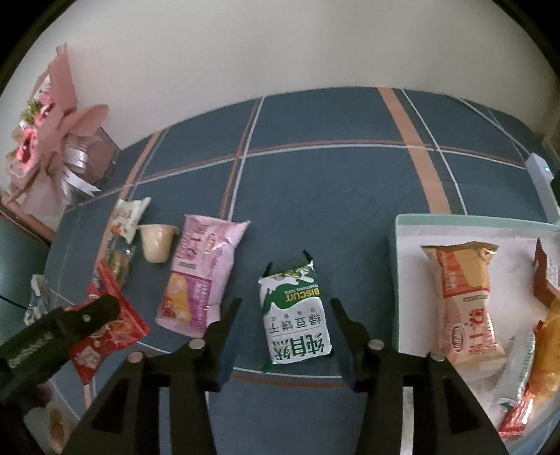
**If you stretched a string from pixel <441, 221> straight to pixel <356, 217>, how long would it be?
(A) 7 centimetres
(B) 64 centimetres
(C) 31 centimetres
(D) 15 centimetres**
A

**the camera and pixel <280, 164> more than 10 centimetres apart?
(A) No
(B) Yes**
B

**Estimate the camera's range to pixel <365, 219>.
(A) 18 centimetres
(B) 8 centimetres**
A

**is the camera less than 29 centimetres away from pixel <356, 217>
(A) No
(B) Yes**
B

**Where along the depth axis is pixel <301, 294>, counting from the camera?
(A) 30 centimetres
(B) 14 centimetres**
B

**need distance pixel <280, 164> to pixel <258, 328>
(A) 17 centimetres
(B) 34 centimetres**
A

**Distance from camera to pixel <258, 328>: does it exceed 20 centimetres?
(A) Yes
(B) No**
B

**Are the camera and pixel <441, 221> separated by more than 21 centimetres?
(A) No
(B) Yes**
A

